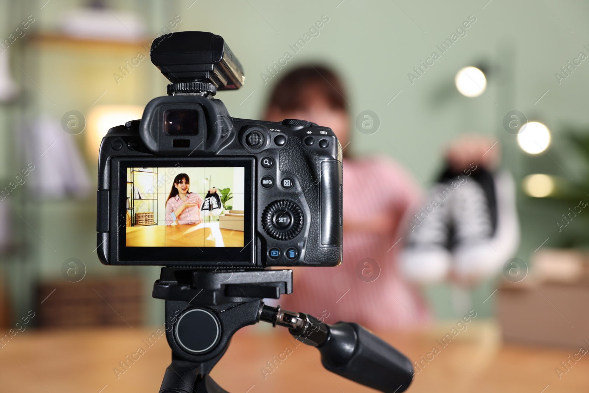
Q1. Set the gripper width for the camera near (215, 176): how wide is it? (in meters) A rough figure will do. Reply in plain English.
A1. Edge to edge, the camera near (215, 176) spans 0.14 meters.

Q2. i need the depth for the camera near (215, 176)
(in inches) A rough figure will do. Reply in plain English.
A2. In this image, the depth of the camera near (215, 176) is roughly 14 inches.

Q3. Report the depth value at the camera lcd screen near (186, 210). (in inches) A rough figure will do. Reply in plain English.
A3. The range from the camera to the camera lcd screen near (186, 210) is 14 inches.

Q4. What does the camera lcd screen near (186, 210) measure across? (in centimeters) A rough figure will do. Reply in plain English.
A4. The estimated width of the camera lcd screen near (186, 210) is 7 centimeters.

